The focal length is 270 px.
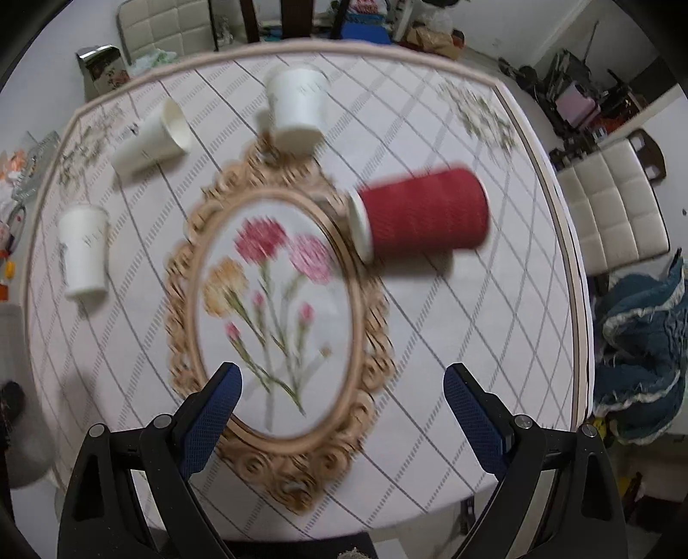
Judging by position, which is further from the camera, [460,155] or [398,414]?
[460,155]

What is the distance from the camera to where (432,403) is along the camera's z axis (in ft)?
0.780

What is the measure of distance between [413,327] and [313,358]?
0.099 m

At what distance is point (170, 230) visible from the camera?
227mm

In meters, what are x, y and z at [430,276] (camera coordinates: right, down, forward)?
(0.089, -0.016, 0.257)

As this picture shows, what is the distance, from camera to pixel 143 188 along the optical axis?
228 millimetres

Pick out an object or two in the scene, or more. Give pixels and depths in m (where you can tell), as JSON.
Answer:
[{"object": "red cup", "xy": [424, 215], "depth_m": 0.191}, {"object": "blue cloth", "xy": [641, 344]}, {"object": "white checked cloth", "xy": [452, 323], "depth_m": 0.253}, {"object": "gold-framed flower medallion", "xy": [275, 310], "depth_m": 0.231}]

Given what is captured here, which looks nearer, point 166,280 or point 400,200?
point 400,200

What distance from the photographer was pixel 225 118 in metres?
0.254

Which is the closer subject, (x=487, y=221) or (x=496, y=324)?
(x=487, y=221)

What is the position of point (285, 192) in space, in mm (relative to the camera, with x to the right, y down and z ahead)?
(-56, -99, 249)

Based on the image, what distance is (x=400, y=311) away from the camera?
24.7cm

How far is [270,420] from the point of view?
21.5cm

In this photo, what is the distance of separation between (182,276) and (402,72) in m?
0.428

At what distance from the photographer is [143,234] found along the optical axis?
0.222 meters

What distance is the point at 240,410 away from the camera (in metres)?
0.212

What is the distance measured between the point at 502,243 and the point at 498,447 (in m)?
0.286
